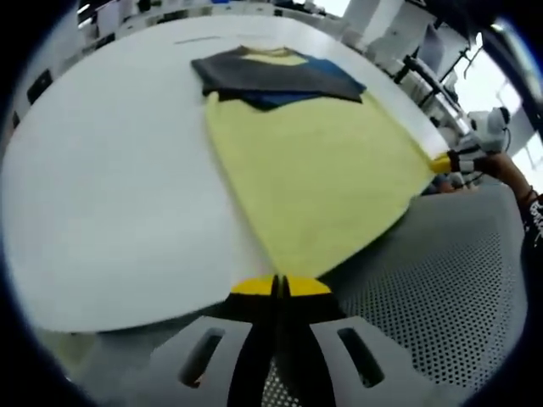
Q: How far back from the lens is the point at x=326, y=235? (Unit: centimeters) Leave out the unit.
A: 15
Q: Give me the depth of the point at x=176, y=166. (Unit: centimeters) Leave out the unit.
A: 15
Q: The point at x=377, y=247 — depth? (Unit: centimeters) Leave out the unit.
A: 16
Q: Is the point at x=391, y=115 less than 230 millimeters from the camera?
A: no
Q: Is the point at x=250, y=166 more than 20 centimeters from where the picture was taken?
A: no
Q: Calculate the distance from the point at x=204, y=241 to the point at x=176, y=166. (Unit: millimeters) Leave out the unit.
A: 78
